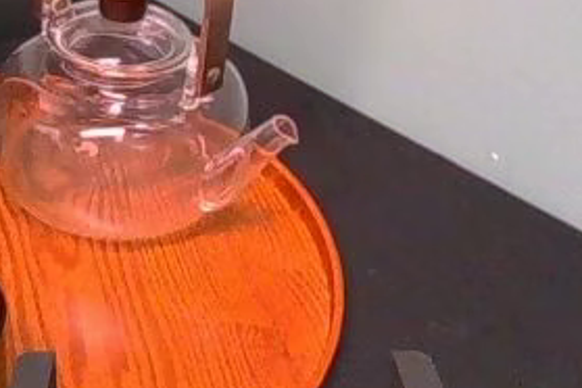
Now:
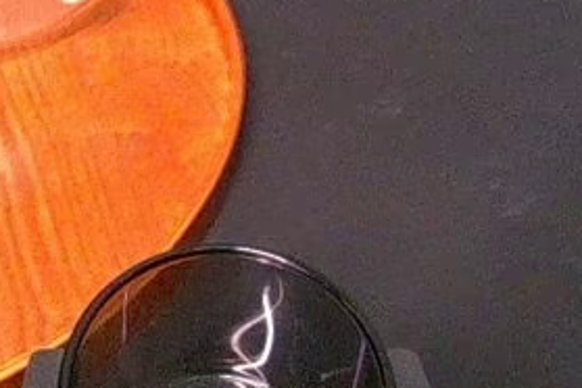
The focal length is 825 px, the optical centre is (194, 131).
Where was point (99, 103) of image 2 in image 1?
[222, 295]
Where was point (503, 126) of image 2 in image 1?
[552, 355]
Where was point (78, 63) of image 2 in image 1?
[204, 260]
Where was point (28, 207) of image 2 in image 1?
[168, 376]
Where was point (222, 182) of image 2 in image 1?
[325, 375]
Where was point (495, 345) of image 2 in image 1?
out of view
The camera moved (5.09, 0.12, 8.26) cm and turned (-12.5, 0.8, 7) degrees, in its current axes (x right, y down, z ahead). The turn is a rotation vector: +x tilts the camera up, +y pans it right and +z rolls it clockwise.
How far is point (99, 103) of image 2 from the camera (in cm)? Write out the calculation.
In image 1: (222, 295)
Lens distortion: small
Without the rotation = (222, 295) rotated by (12.5, -0.8, -7) degrees = (219, 109)
Shift in x = 219 - 99 = 120 px
Pixels from centre = 219 - 194 = 25 px
Depth = (focal length * move right - pixels from centre * move ahead) / shift = (825 * 5.09 - 25 * 8.26) / 120 = (4199.25 - 206.5) / 120 = 3992.75 / 120 = 33.3 cm
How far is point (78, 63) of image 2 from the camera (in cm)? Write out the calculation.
In image 1: (204, 260)
Lens distortion: small
Without the rotation = (204, 260) rotated by (12.5, -0.8, -7) degrees = (197, 78)
Shift in x = 197 - 78 = 119 px
Pixels from centre = 197 - 194 = 3 px
Depth = (focal length * move right - pixels from centre * move ahead) / shift = (825 * 5.09 - 3 * 8.26) / 119 = (4199.25 - 24.78) / 119 = 4174.47 / 119 = 35.1 cm
